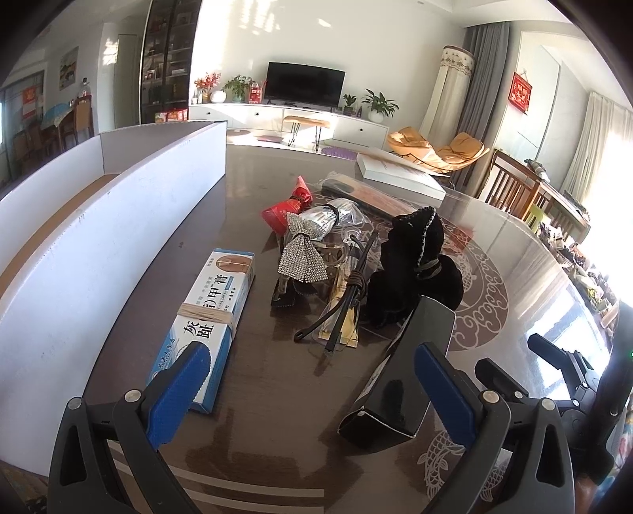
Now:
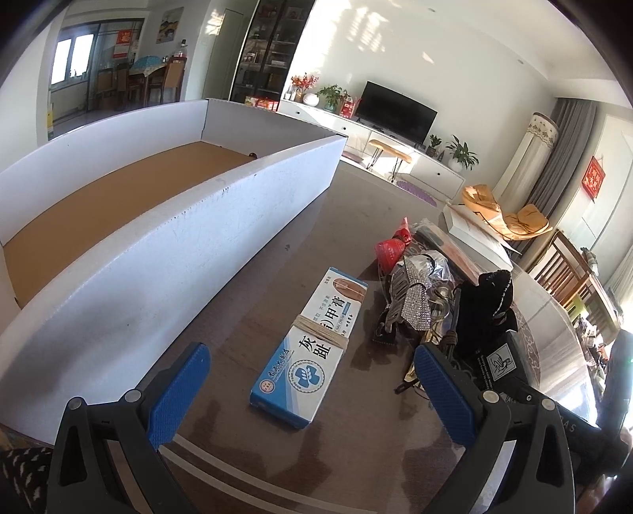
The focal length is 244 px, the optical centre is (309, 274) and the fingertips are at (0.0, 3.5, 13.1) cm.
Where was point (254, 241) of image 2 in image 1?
[143, 250]
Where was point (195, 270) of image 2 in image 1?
[86, 293]
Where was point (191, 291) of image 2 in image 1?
[91, 312]
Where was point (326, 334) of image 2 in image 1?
[209, 314]
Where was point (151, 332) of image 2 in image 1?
[68, 356]
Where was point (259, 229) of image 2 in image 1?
[143, 238]
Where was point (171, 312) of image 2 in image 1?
[80, 335]
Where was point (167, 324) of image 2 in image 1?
[80, 346]
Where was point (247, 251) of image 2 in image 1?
[139, 261]
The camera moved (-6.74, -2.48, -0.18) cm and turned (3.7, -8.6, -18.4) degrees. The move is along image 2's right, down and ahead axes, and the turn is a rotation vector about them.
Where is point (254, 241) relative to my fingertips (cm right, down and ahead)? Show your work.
Match in image 1: (143, 250)
Lens distortion: too large to triangulate
Estimated depth ~ 22.4 cm
Right of the camera ~ -5.2 cm
Down from the camera ~ -3.1 cm
Offset = (right, down, depth) - fingertips = (-5.2, -3.1, 22.4) - (0.0, 3.5, 13.1) = (-5.2, -6.6, 9.3) cm
Would closing now pinch that exact spot? no
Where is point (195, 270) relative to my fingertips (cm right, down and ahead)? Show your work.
Match in image 1: (86, 293)
Lens distortion: too large to triangulate
Estimated depth ~ 14.5 cm
Right of the camera ~ -7.4 cm
Down from the camera ~ -0.3 cm
Offset = (right, down, depth) - fingertips = (-7.4, -0.3, 14.5) - (0.0, 3.5, 13.1) = (-7.4, -3.8, 1.4) cm
Would closing now pinch that exact spot? no
